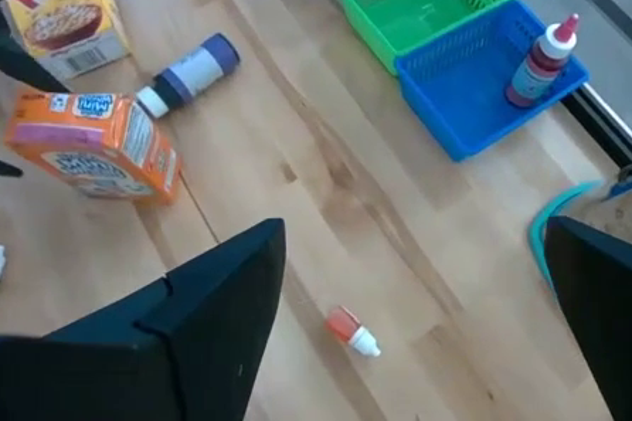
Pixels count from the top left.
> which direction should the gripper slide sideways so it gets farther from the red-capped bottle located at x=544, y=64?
left
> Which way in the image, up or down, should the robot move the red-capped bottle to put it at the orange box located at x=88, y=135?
down
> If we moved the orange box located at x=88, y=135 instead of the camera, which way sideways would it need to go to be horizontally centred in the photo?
right
